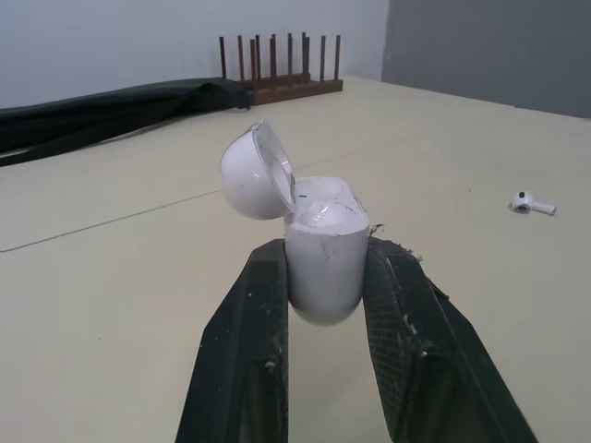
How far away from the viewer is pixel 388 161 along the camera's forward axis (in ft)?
1.23

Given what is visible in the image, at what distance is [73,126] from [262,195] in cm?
46.6

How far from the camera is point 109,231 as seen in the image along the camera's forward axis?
267 millimetres

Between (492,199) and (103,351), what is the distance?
0.960 ft

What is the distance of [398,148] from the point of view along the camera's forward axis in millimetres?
408

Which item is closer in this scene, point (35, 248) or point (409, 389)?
point (409, 389)

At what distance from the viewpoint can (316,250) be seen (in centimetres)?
8.1

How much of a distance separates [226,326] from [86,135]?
0.47 m

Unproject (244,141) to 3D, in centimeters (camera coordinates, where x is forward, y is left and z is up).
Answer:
(8.2, 1.2, 1.8)

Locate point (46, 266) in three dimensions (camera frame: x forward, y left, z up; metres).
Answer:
(0.229, 0.159, -0.028)

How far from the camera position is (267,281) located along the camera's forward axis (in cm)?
7.4

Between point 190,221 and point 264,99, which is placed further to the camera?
point 264,99

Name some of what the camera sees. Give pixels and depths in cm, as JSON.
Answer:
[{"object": "earbud case", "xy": [323, 244], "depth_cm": 8.0}]

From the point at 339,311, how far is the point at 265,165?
0.04 m

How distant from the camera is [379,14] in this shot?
2.745ft

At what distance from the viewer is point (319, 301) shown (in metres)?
0.09

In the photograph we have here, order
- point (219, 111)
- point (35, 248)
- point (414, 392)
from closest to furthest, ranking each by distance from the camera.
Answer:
1. point (414, 392)
2. point (35, 248)
3. point (219, 111)

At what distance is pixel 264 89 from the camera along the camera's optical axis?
642 millimetres
